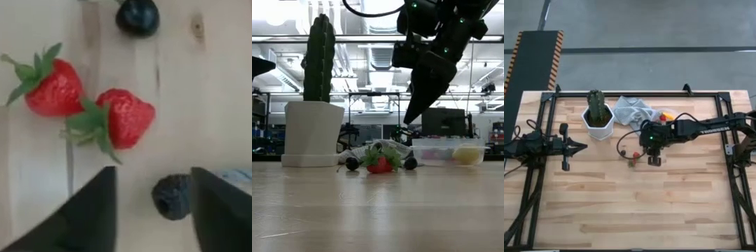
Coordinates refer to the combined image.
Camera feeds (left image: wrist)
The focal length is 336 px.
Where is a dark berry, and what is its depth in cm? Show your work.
Location: (172, 195)
Opposite edges: (170, 175), (170, 220)
Apparent span = 220 - 175 = 45 px
Actual span ~ 2.4 cm
Distance from the camera = focal length * actual span / apparent span = 336 * 2.4 / 45 = 17.9 cm
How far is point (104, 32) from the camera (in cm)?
20.5
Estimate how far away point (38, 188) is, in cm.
18.7
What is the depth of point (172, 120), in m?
0.197
